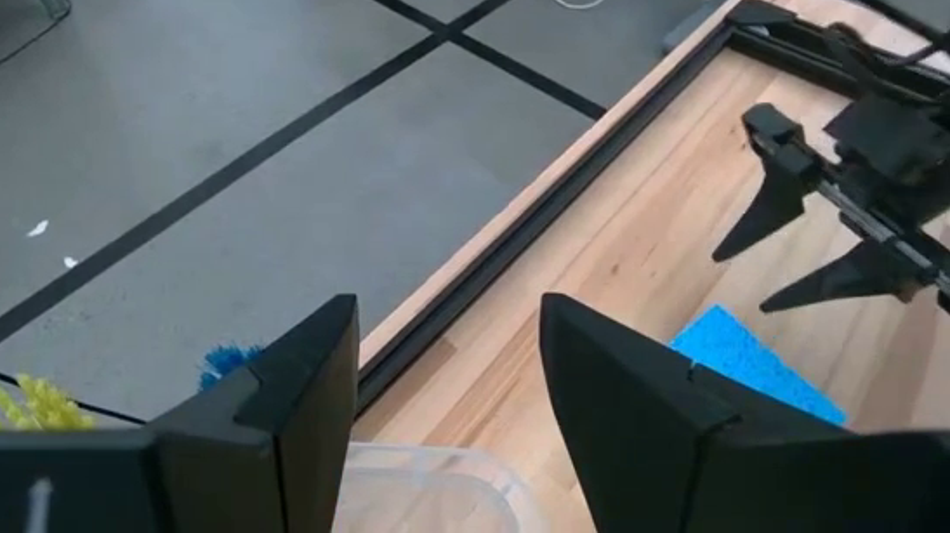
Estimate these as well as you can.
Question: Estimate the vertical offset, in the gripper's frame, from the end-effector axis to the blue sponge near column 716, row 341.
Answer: The gripper should go 16.0 centimeters down.

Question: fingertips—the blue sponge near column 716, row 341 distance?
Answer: Around 37.1 centimeters to the blue sponge near column 716, row 341.

